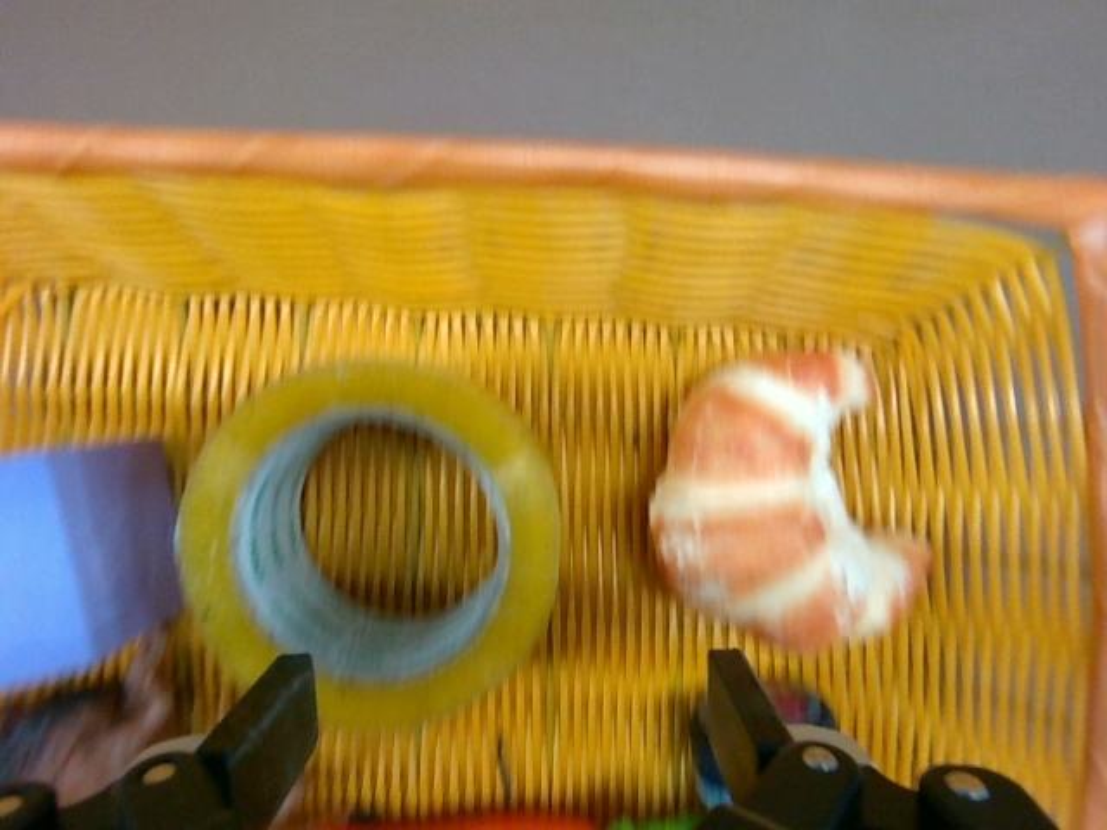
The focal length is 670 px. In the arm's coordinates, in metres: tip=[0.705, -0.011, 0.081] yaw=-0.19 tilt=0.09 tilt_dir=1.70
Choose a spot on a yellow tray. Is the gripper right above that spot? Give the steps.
Yellow tray: pixel (182, 268)
Where the gripper would land: (523, 614)
Offset right in the picture ≈ -0.111 m
Offset up in the picture ≈ 0.108 m
Picture right, in the arm's axes = (cos(yaw), sin(yaw)) = (cos(-0.19), sin(-0.19)) = (0.982, -0.189)
Picture up, in the arm's axes = (-sin(yaw), cos(yaw)) = (0.189, 0.982)
Move = offset right × picture right + offset up × picture up = -0.111 × (0.982, -0.189) + 0.108 × (0.189, 0.982) = (-0.089, 0.127) m
New position = tip + move = (0.705, -0.011) + (-0.089, 0.127) = (0.616, 0.116) m
Distance to move = √((-0.089)² + 0.127²) = 0.155 m
Lined up (within 0.02 m)? 0.155 ≥ 0.02, so no
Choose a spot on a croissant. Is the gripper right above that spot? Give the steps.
Croissant: pixel (758, 543)
Where the gripper would land: (523, 614)
Offset right in the picture ≈ 0.071 m
Offset up in the picture ≈ 0.020 m
Picture right, in the arm's axes = (cos(yaw), sin(yaw)) = (cos(-0.19), sin(-0.19)) = (0.982, -0.189)
Picture up, in the arm's axes = (-sin(yaw), cos(yaw)) = (0.189, 0.982)
Move = offset right × picture right + offset up × picture up = 0.071 × (0.982, -0.189) + 0.020 × (0.189, 0.982) = (0.074, 0.006) m
New position = tip + move = (0.705, -0.011) + (0.074, 0.006) = (0.779, -0.005) m
Distance to move = √(0.074² + 0.006²) = 0.074 m
Lined up (within 0.02 m)? 0.074 ≥ 0.02, so no
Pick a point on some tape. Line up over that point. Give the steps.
Tape: pixel (390, 673)
Where the gripper would land: (523, 614)
Offset right in the picture ≈ -0.042 m
Offset up in the picture ≈ -0.020 m
Picture right, in the arm's axes = (cos(yaw), sin(yaw)) = (cos(-0.19), sin(-0.19)) = (0.982, -0.189)
Picture up, in the arm's axes = (-sin(yaw), cos(yaw)) = (0.189, 0.982)
Move = offset right × picture right + offset up × picture up = -0.042 × (0.982, -0.189) + (-0.020) × (0.189, 0.982) = (-0.045, -0.012) m
New position = tip + move = (0.705, -0.011) + (-0.045, -0.012) = (0.660, -0.023) m
Distance to move = √((-0.045)² + (-0.012)²) = 0.047 m
Lined up before the move (within 0.02 m)? 0.047 ≥ 0.02, so no
